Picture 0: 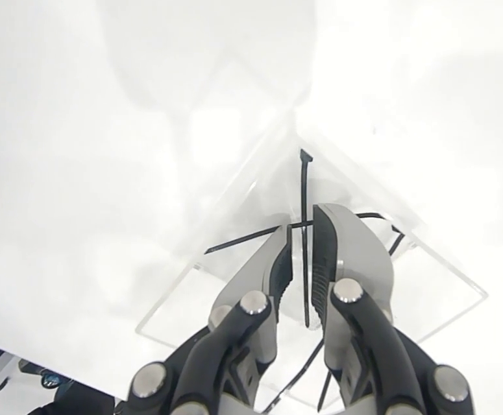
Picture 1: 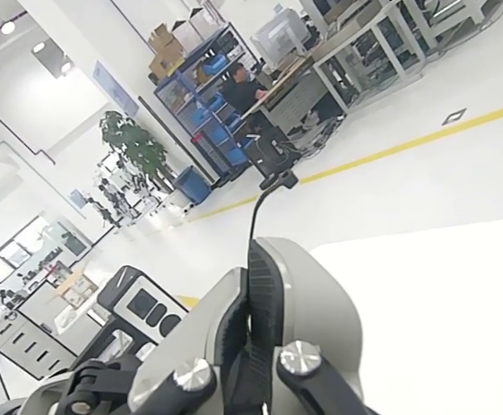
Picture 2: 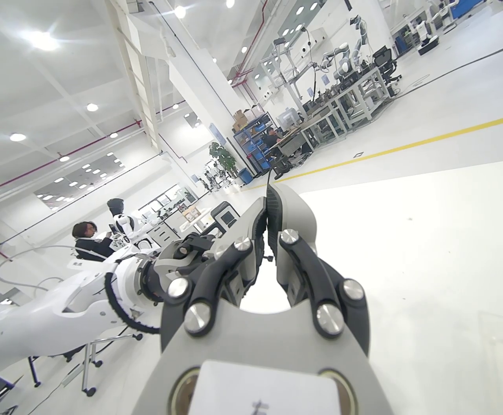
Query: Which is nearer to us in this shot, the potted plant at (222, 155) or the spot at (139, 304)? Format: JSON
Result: {"estimate": "spot at (139, 304)"}
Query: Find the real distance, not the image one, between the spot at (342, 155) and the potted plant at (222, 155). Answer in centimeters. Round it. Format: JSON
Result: {"estimate_cm": 371}
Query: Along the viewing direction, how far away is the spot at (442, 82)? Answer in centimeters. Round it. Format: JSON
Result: {"estimate_cm": 281}
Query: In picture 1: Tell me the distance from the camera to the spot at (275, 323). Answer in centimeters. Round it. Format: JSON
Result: {"estimate_cm": 10}
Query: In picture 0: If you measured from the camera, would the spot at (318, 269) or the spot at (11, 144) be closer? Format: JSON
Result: {"estimate": "spot at (318, 269)"}
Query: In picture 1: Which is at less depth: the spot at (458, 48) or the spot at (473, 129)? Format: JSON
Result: {"estimate": "spot at (473, 129)"}
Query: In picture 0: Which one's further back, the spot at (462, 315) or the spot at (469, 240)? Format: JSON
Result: {"estimate": "spot at (462, 315)"}
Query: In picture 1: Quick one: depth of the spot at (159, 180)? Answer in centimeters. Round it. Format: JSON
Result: {"estimate_cm": 564}
